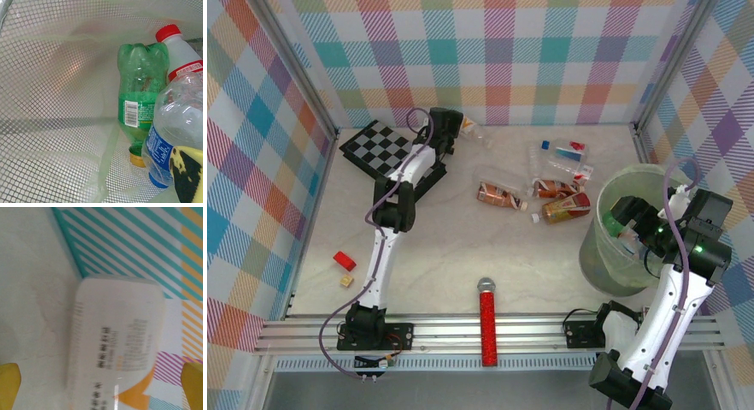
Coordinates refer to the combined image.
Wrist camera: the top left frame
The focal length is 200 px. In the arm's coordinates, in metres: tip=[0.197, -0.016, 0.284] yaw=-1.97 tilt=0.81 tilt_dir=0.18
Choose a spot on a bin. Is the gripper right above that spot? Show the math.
Bin: at (67, 87)
Where the gripper would land: (144, 136)
Error right in the picture ≈ -0.061 m
Error up in the picture ≈ 0.052 m
Picture right, in the arm's axes = (cos(yaw), sin(yaw)) = (cos(-1.97), sin(-1.97)) = (-0.389, -0.921)
Picture up, in the arm's axes = (-sin(yaw), cos(yaw)) = (0.921, -0.389)
Move = error right × picture right + error up × picture up = -0.061 × (-0.389, -0.921) + 0.052 × (0.921, -0.389) = (0.072, 0.036) m
Goal = tip + move = (0.197, -0.016) + (0.072, 0.036) = (0.269, 0.020) m
Distance to move = √(0.072² + 0.036²) = 0.080 m
Lined up (within 0.02 m)? 0.080 ≥ 0.02, so no
